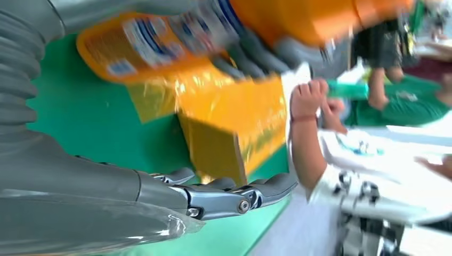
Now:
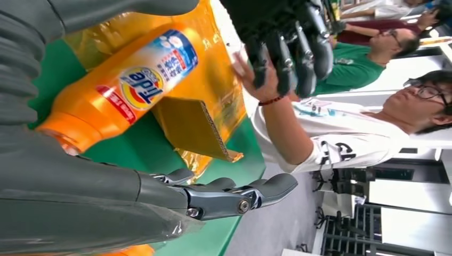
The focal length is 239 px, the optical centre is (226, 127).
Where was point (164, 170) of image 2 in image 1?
hidden
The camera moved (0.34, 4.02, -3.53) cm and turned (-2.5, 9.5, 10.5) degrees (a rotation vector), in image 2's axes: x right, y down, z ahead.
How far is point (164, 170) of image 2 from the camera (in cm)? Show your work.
Match in image 1: hidden, so can't triangulate
Depth: about 41.7 cm
